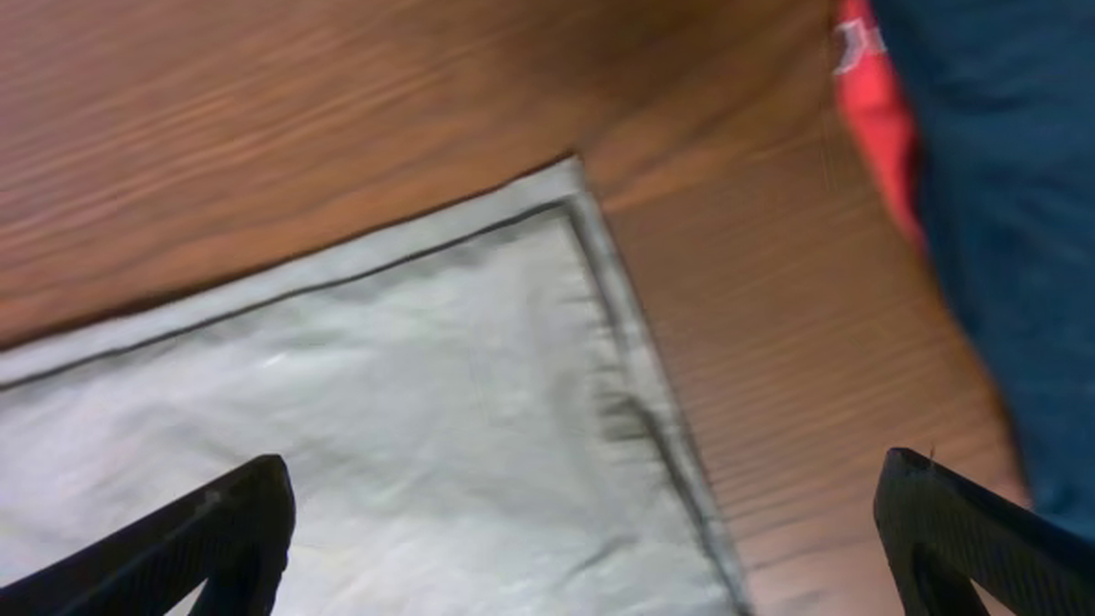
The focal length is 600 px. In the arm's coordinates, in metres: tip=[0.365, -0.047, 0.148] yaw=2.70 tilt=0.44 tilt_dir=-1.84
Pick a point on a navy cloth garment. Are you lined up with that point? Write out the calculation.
Navy cloth garment: pixel (1030, 37)
Where the gripper would land: (611, 370)
Error right in the picture ≈ 0.145 m
Error up in the picture ≈ 0.122 m
Picture right, in the arm's axes = (cos(yaw), sin(yaw)) = (cos(2.70), sin(2.70)) = (-0.904, 0.427)
Picture up, in the arm's axes = (-sin(yaw), cos(yaw)) = (-0.427, -0.904)
Move = error right × picture right + error up × picture up = 0.145 × (-0.904, 0.427) + 0.122 × (-0.427, -0.904) = (-0.183, -0.048) m
New position = tip + move = (0.365, -0.047) + (-0.183, -0.048) = (0.182, -0.095) m
Length of the move = √((-0.183)² + (-0.048)²) = 0.189 m
Lined up (within 0.02 m)? 0.189 ≥ 0.02, so no
